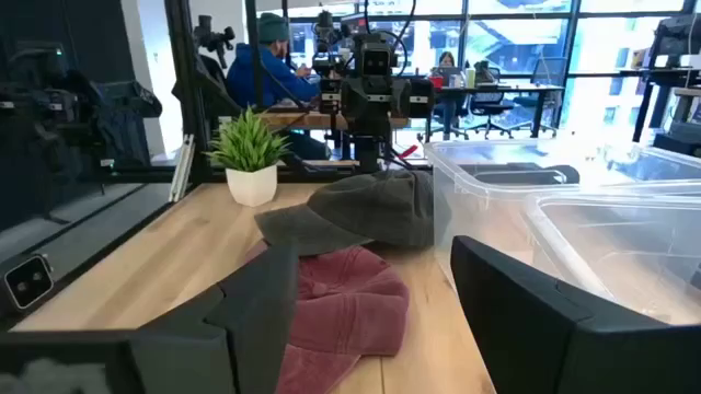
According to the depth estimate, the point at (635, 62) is 3.8 metres from the camera.
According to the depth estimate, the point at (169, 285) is 0.4 metres from the camera.
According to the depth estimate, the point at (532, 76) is 3.9 metres from the camera.
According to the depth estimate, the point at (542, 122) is 3.9 metres from the camera.
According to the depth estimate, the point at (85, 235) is 0.5 metres from the camera.
